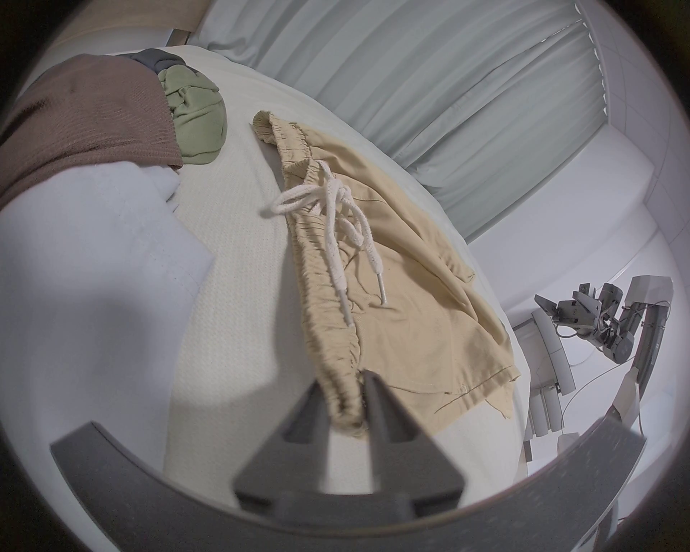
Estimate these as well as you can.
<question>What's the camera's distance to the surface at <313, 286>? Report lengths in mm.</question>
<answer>About 94 millimetres</answer>
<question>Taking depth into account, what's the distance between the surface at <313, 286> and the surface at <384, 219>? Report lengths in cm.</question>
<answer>About 10.9 centimetres</answer>
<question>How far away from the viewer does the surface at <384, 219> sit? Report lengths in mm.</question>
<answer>About 169 millimetres</answer>
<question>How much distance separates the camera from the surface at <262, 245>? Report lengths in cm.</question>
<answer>About 10.6 centimetres</answer>
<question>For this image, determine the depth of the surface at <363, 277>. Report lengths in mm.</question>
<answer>About 127 millimetres</answer>
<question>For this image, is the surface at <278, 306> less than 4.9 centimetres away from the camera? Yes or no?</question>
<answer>No</answer>
